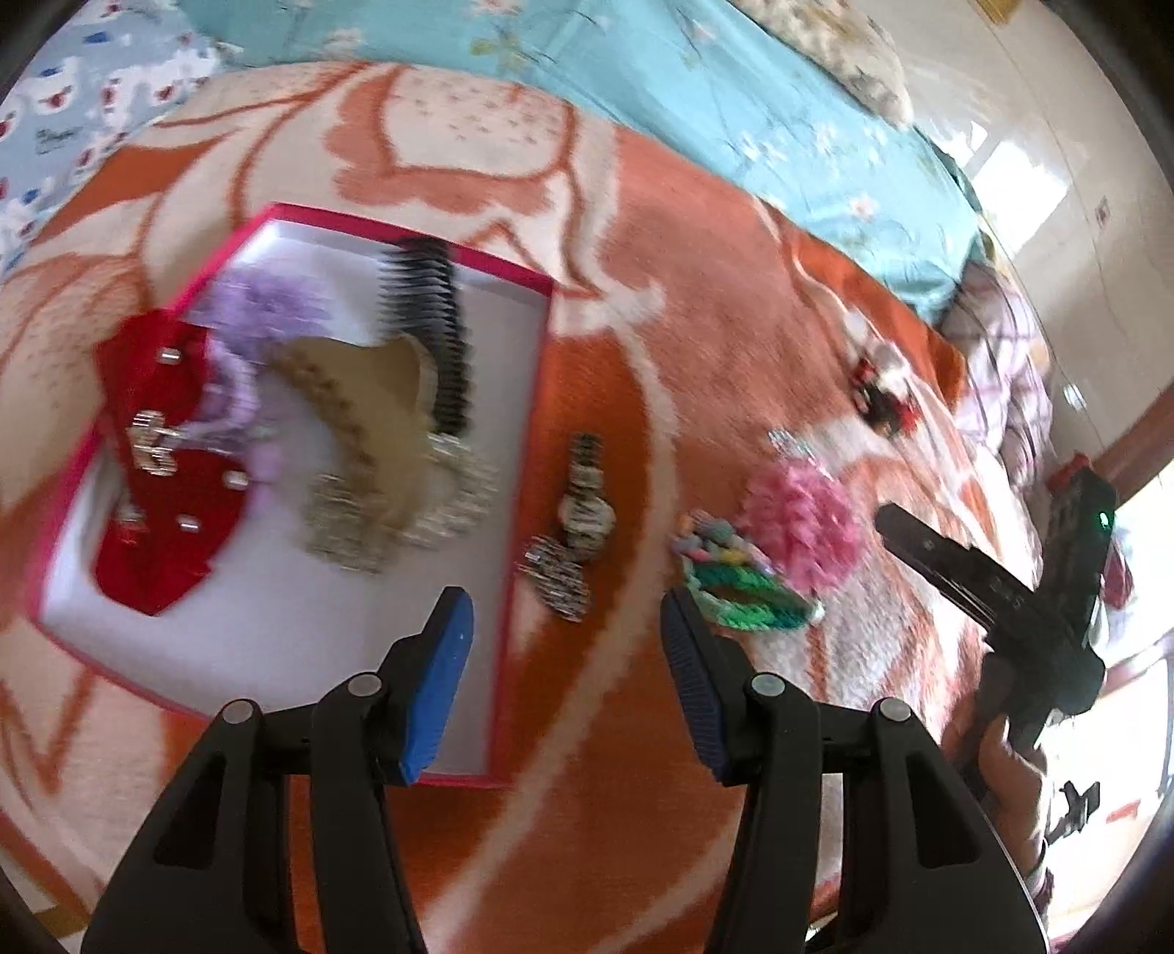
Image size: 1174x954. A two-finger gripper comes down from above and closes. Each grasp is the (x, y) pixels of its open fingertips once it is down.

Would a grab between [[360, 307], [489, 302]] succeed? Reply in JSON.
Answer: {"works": false, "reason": "slips"}

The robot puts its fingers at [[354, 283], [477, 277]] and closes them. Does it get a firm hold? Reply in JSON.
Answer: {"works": true}

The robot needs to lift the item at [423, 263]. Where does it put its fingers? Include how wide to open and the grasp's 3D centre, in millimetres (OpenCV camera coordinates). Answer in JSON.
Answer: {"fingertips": [[348, 280], [490, 285]], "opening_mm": 88, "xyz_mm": [-86, -119, 242]}

